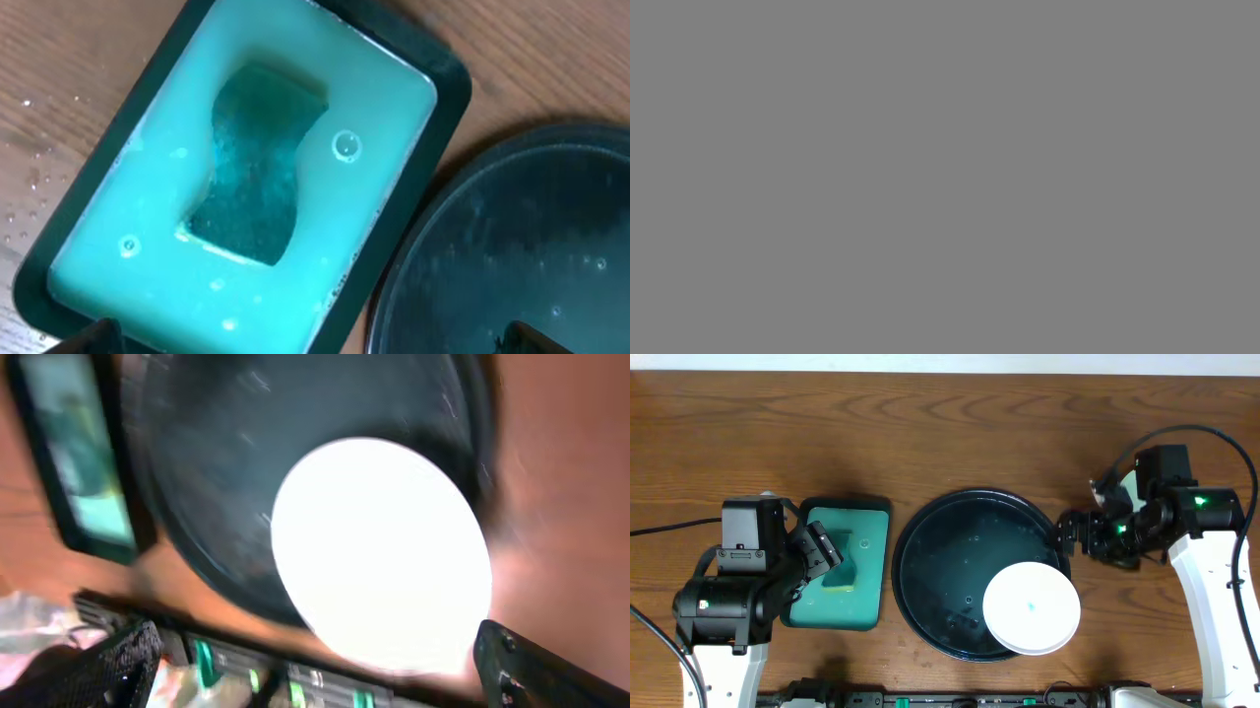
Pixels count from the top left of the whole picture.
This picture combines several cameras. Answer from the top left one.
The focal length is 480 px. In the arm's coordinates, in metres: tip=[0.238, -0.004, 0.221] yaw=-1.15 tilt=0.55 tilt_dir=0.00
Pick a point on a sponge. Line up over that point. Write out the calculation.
Sponge: at (257, 164)
Going straight down, the gripper lands at: (226, 243)
Gap right in the image ≈ 0.020 m
Gap up in the image ≈ 0.052 m
Image right, in the arm's axes = (cos(yaw), sin(yaw)) = (cos(-1.15), sin(-1.15)) = (0.408, -0.913)
Image up, in the arm's axes = (-sin(yaw), cos(yaw)) = (0.913, 0.408)
Move = gap right × image right + gap up × image up = 0.020 × (0.408, -0.913) + 0.052 × (0.913, 0.408) = (0.056, 0.003) m
Target = tip + move = (0.238, -0.004) + (0.056, 0.003) = (0.294, -0.001) m
Length of the move = √(0.056² + 0.003²) = 0.056 m
Lined up to begin with (within 0.02 m)? 0.056 ≥ 0.02, so no
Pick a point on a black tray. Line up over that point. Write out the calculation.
Black tray: at (572, 265)
Going straight down, the gripper lands at: (226, 243)
Gap right in the image ≈ 0.274 m
Gap up in the image ≈ -0.022 m
Image right, in the arm's axes = (cos(yaw), sin(yaw)) = (cos(-1.15), sin(-1.15)) = (0.408, -0.913)
Image up, in the arm's axes = (-sin(yaw), cos(yaw)) = (0.913, 0.408)
Move = gap right × image right + gap up × image up = 0.274 × (0.408, -0.913) + (-0.022) × (0.913, 0.408) = (0.092, -0.259) m
Target = tip + move = (0.238, -0.004) + (0.092, -0.259) = (0.330, -0.263) m
Length of the move = √(0.092² + (-0.259)²) = 0.275 m
Lined up to begin with (within 0.02 m)? 0.275 ≥ 0.02, so no
